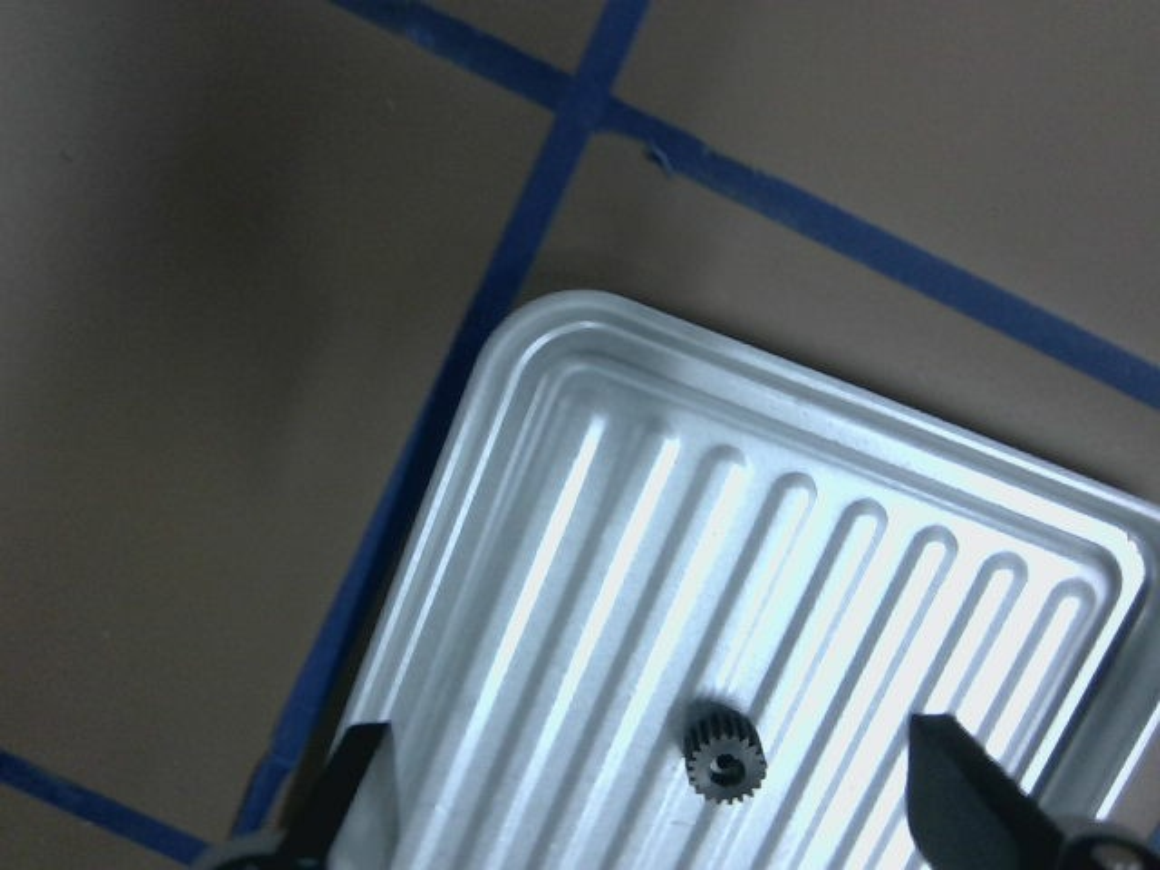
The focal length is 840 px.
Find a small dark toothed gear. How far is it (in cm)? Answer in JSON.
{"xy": [722, 744], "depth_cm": 22.1}
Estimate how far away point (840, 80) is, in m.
0.208
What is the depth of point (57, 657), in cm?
24.1
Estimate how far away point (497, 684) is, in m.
0.234
